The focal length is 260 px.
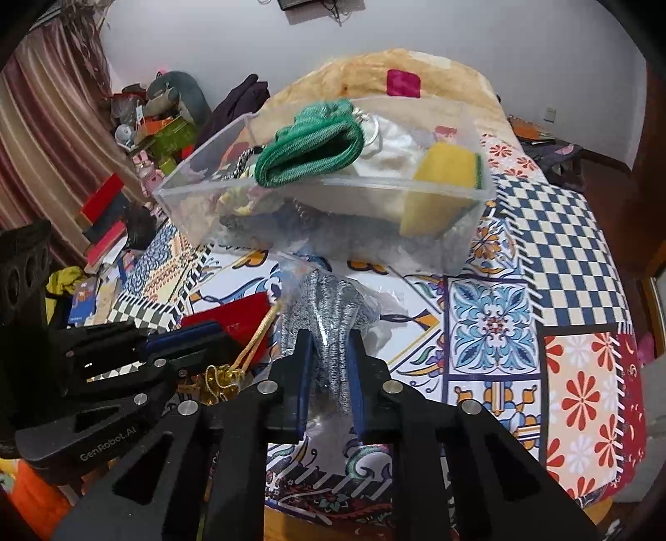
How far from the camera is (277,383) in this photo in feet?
0.258

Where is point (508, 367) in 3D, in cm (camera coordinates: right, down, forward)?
(10.9, 5.4, 11.8)

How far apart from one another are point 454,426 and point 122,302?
1.059 feet

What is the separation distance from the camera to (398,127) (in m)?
0.164

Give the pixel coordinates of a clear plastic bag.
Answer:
(329, 308)

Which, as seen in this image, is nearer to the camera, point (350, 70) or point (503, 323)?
point (503, 323)

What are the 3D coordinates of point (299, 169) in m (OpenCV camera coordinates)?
(-0.013, -0.055, 0.125)

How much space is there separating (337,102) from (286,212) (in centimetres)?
9.4

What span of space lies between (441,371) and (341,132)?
13.8 centimetres

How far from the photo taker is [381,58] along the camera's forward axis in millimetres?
480

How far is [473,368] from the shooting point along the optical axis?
0.403 feet

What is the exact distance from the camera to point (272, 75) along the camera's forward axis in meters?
1.174

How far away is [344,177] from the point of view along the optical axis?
12.5cm

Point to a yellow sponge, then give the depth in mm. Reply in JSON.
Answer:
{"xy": [447, 165], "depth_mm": 110}

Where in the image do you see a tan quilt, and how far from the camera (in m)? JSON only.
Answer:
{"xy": [375, 71], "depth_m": 0.480}

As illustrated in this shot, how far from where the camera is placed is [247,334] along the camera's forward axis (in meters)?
0.150

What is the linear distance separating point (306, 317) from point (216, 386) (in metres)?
0.064

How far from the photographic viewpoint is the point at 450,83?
446mm

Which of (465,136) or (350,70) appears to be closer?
(465,136)
